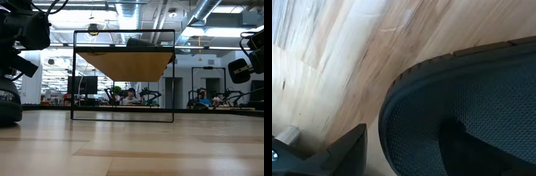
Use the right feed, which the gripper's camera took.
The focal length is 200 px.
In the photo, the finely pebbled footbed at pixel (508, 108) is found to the right of the gripper.
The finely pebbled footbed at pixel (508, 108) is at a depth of ninety-nine millimetres.
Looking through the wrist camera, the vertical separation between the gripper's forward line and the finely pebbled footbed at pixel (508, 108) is seventeen millimetres up.
